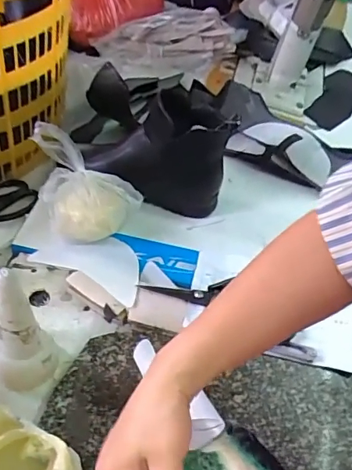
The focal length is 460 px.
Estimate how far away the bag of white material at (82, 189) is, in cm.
59.1
